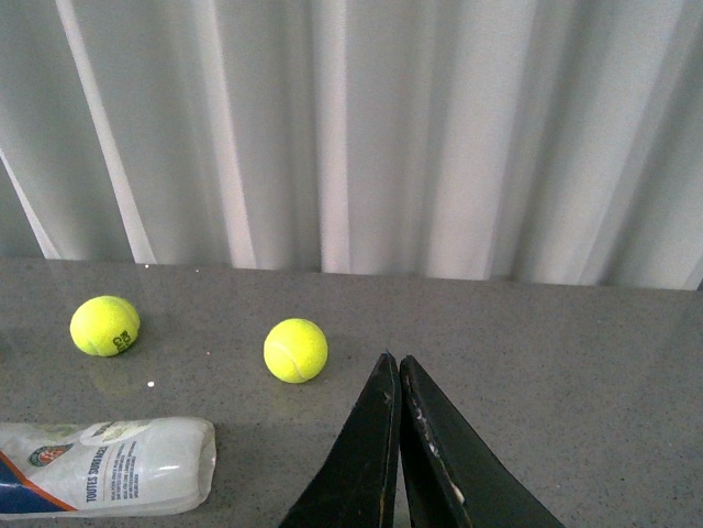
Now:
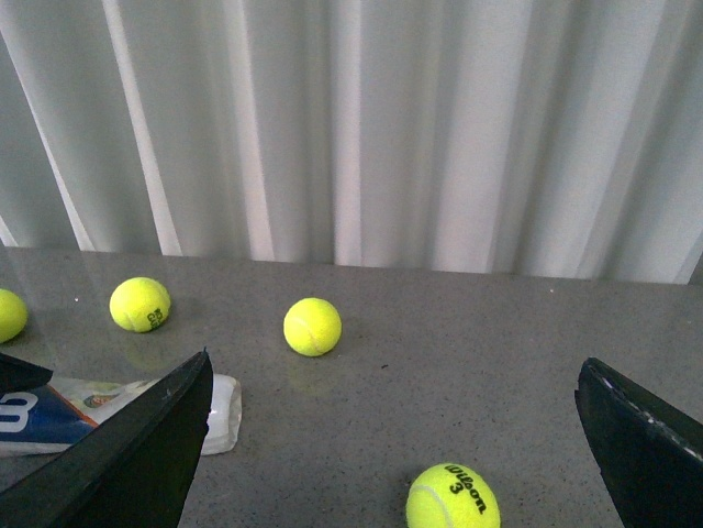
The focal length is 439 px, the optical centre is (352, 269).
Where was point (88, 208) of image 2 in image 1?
[50, 214]
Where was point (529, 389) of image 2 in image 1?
[534, 418]
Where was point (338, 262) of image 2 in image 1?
[326, 269]
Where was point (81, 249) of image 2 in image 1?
[46, 257]
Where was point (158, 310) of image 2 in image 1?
[125, 333]
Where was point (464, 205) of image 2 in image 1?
[460, 208]
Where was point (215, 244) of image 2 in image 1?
[193, 251]
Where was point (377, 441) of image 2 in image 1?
hidden
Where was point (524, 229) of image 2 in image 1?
[524, 233]
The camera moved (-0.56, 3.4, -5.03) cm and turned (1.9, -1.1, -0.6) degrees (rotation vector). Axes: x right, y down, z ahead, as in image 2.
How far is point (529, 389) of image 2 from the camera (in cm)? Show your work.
In image 1: (534, 418)
Lens distortion: small
Corrected for the turn = (534, 418) rotated by (-1.9, 1.1, 0.6) degrees = (545, 438)
Shift in y = 438 - 389 = 49 px
Pixels from centre = 438 - 269 = 169 px
Depth = (focal length · move down - pixels from centre · move ahead) / shift = (439 · 3.4 - 169 · (-5.03)) / 49 = (1492.6 - (-850.07)) / 49 = 2342.67 / 49 = 47.8 cm
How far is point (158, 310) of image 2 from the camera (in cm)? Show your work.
In image 1: (125, 333)
Lens distortion: small
Corrected for the turn = (125, 333) rotated by (-1.9, 1.1, 0.6) degrees = (134, 345)
Shift in y = 345 - 310 = 35 px
Pixels from centre = 345 - 269 = 76 px
Depth = (focal length · move down - pixels from centre · move ahead) / shift = (439 · 3.4 - 76 · (-5.03)) / 35 = (1492.6 - (-382.28)) / 35 = 1874.88 / 35 = 53.6 cm
